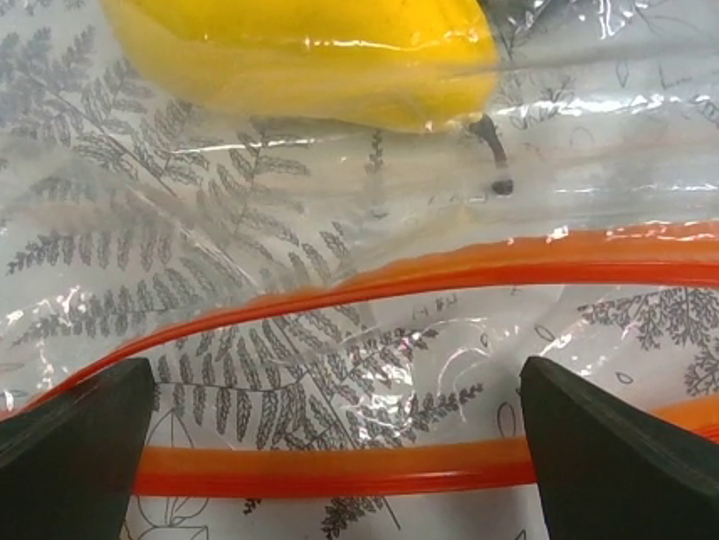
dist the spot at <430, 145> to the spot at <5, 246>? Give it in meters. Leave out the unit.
0.108
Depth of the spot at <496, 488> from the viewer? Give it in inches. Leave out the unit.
5.9
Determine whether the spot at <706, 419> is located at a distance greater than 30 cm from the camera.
no
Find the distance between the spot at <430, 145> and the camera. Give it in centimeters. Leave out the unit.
17.0
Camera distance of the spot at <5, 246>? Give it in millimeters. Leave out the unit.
158
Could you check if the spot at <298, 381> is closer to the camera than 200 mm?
yes
